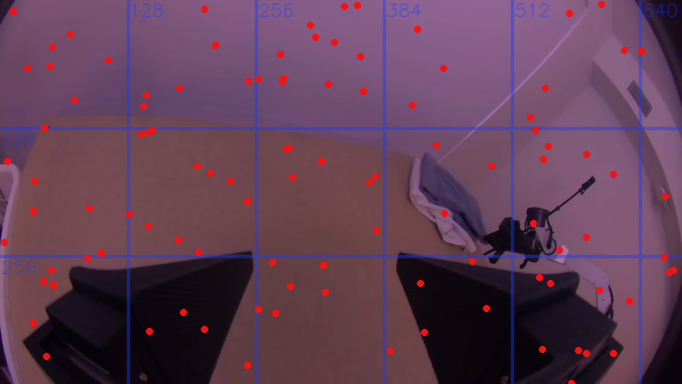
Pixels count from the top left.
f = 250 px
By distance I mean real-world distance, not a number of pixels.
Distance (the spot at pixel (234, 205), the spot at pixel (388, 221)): 13.4 inches
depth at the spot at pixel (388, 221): 21.5 inches
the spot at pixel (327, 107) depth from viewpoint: 26.1 inches
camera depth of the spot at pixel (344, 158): 23.4 inches
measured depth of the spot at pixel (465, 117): 35.6 inches
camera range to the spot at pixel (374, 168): 25.2 inches
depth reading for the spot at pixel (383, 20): 18.0 inches
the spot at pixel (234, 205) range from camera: 14.7 inches
